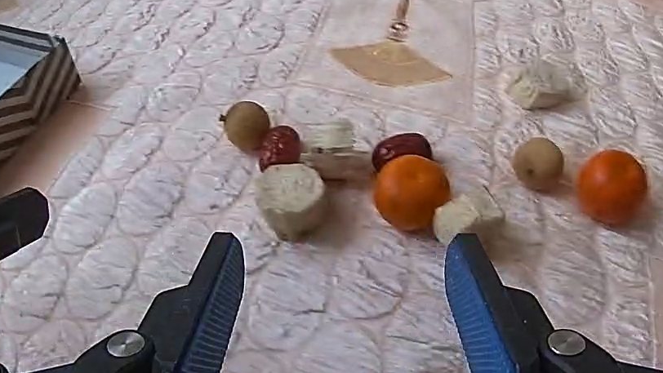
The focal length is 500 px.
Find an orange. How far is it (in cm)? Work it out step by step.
Pixel: (411, 186)
Endpoints: (388, 221), (432, 161)
Size in pixels = sqrt((432 - 388)^2 + (221 - 161)^2) = 74 px
Real size: about 3.1 cm
Depth = focal length * real size / size in pixels = 500 * 3.1 / 74 = 20.9 cm
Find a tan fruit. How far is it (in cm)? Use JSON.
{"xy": [538, 160], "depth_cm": 21.7}
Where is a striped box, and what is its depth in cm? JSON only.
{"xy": [48, 82], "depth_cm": 27.0}
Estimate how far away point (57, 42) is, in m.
0.281
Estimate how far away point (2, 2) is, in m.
0.412
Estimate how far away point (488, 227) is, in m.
0.191
